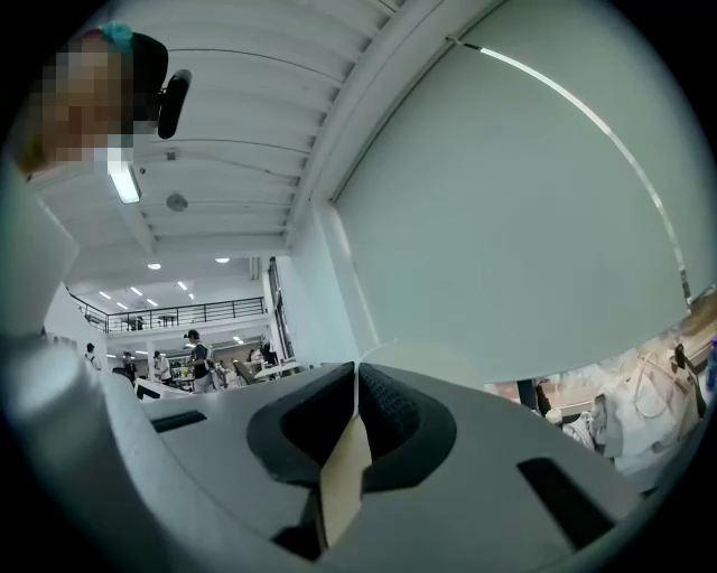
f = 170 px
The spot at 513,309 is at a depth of 0.57 meters.
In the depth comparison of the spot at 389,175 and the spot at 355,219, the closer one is the spot at 389,175.
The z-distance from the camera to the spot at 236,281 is 5.47 meters.
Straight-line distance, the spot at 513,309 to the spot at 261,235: 2.79 meters.
